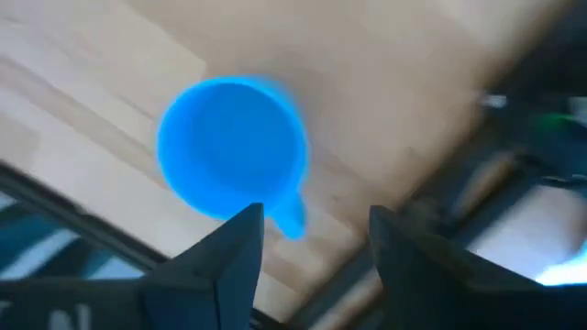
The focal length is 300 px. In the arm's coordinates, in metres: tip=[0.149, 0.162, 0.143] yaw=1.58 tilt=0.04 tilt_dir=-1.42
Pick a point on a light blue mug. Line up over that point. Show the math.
Light blue mug: at (208, 163)
Where the gripper would land: (313, 120)
Gap right in the picture ≈ -0.069 m
Gap up in the picture ≈ -0.013 m
Picture right, in the arm's axes = (cos(yaw), sin(yaw)) = (cos(1.58), sin(1.58)) = (-0.009, 1.000)
Picture up, in the arm's axes = (-sin(yaw), cos(yaw)) = (-1.000, -0.009)
Move = gap right × picture right + gap up × picture up = -0.069 × (-0.009, 1.000) + (-0.013) × (-1.000, -0.009) = (0.014, -0.069) m
New position = tip + move = (0.149, 0.162) + (0.014, -0.069) = (0.163, 0.093) m
Distance to move = √(0.014² + (-0.069)²) = 0.070 m
Lined up already (within 0.02 m)? 0.070 ≥ 0.02, so no
